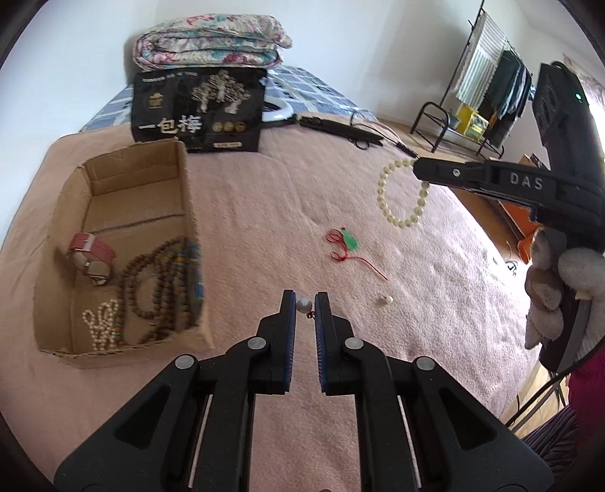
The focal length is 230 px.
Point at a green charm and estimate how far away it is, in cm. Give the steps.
Location: (351, 245)
Edge pixels: (345, 228), (354, 250)
Size in pixels = √((354 − 345)² + (250 − 228)²) = 24 px
Physical size ≈ 3.2 cm
Distance from the camera = focal length × physical size ÷ size in pixels = 230 × 3.2 ÷ 24 = 30.7 cm
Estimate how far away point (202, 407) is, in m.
0.056
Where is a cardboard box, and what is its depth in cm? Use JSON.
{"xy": [129, 197], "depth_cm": 25.1}
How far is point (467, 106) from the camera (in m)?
1.490
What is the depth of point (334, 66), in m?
1.368
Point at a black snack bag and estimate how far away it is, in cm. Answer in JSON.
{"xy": [204, 106], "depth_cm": 31.3}
